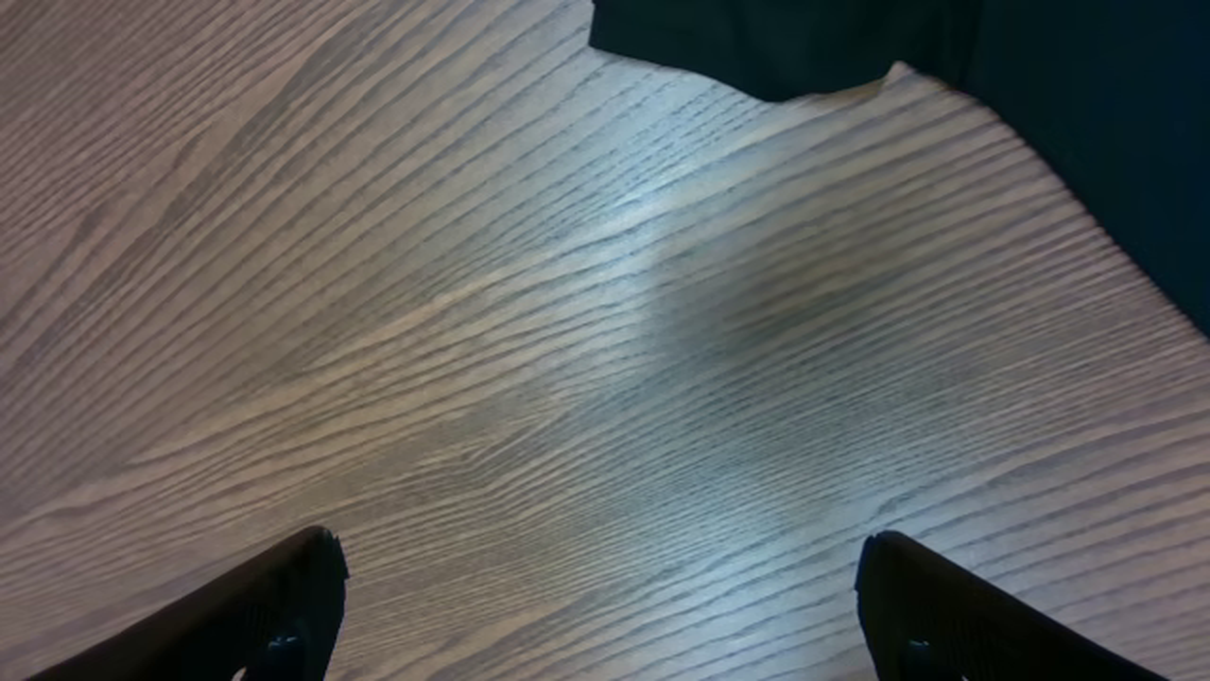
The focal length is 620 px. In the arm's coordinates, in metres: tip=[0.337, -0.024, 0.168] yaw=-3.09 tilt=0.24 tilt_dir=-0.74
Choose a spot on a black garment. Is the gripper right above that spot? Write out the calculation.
Black garment: at (1086, 69)
Where the gripper would land: (674, 316)
Gap right in the image ≈ 0.138 m
Gap up in the image ≈ 0.094 m
Image right, in the arm's axes = (cos(yaw), sin(yaw)) = (cos(-3.09), sin(-3.09)) = (-0.999, -0.052)
Image up, in the arm's axes = (-sin(yaw), cos(yaw)) = (0.052, -0.999)
Move = gap right × image right + gap up × image up = 0.138 × (-0.999, -0.052) + 0.094 × (0.052, -0.999) = (-0.133, -0.101) m
Goal = tip + move = (0.337, -0.024) + (-0.133, -0.101) = (0.204, -0.125) m
Distance to move = √((-0.133)² + (-0.101)²) = 0.167 m
Lined up (within 0.02 m)? 0.167 ≥ 0.02, so no
